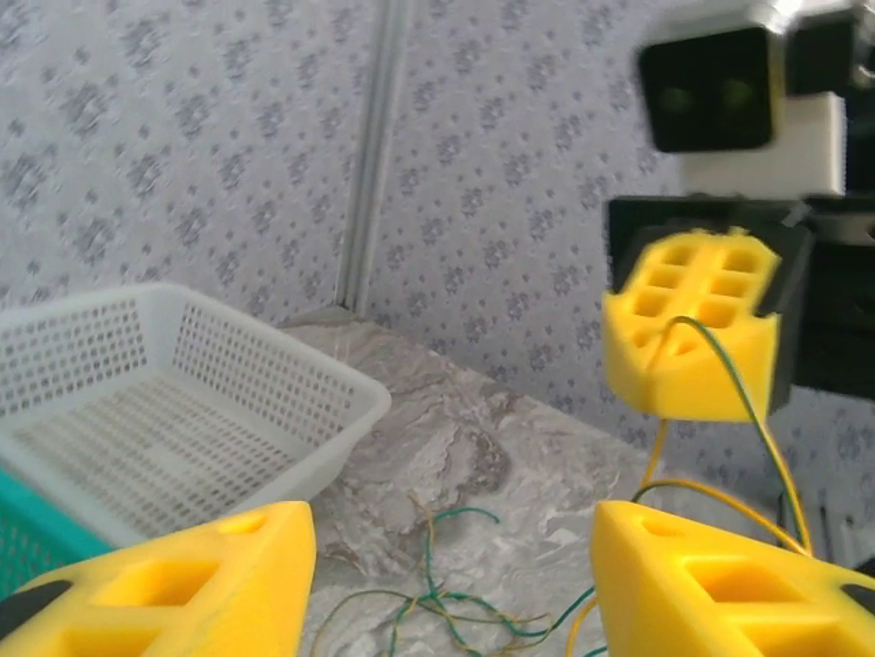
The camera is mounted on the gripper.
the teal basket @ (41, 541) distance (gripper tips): 340 mm
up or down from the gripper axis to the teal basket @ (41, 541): down
